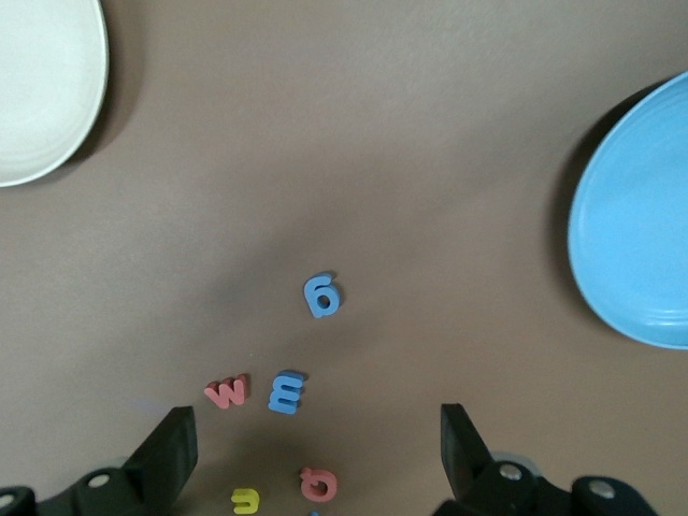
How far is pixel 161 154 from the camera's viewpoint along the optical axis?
29.9cm

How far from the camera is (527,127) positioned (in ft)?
0.927

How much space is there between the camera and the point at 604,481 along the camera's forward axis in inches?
3.79

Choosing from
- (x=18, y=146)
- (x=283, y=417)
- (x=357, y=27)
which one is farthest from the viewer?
(x=283, y=417)

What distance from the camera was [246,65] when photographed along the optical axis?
27.8 cm

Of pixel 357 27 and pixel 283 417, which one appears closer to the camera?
pixel 357 27

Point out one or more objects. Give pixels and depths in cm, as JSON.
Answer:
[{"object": "cream plate", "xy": [43, 85], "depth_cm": 28.3}]

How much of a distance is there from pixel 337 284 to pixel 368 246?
39 millimetres

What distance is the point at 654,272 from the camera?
305 millimetres

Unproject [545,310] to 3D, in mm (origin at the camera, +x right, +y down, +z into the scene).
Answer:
(155, 39, 323)

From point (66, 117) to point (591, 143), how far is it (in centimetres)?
36.5

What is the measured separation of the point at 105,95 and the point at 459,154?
9.84 inches

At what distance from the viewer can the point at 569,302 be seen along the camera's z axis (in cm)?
32.0

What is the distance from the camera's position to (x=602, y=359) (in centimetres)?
33.4

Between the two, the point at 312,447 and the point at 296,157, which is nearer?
the point at 296,157

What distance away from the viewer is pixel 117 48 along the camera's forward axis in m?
0.278

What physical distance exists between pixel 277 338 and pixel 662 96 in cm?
31.6

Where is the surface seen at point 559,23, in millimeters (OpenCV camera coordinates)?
(136, -151, 263)
